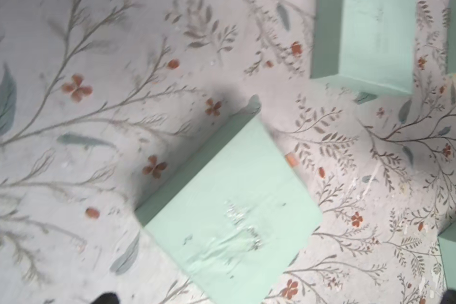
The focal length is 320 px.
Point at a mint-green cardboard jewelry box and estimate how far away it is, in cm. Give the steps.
Position in the image: (234, 214)
Edges: (184, 272), (291, 169)
Size in the image = √((291 - 184)² + (272 - 169)²) = 149 px
Physical size ≈ 9.0 cm
Distance = focal length · physical size / size in the image = 320 · 9.0 / 149 = 19.3 cm
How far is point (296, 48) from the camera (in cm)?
27.1
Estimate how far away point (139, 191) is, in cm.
20.6
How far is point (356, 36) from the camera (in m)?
0.259
